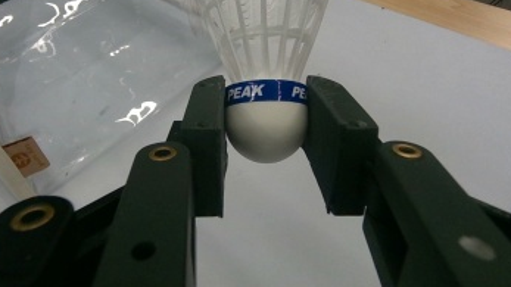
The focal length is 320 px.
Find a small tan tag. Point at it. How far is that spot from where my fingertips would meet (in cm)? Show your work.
Where the fingertips would meet: pixel (267, 128), depth ≈ 11.2 cm
Small tan tag: pixel (22, 150), depth ≈ 21.0 cm
Ahead = object depth - fingertip depth = 21.0 - 11.2 = 9.8 cm
Right of the fingertips ≈ -15.4 cm
Down from the fingertips ≈ 2.0 cm
Total distance = √(ahead² + right² + down²) = √(9.8² + (-15.4)² + 2.0²) = 18.4 cm
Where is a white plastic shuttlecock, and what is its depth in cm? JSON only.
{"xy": [267, 99], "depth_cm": 9.8}
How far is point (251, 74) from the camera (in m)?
0.10
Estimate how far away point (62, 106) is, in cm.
29.8
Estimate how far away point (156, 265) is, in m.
0.05
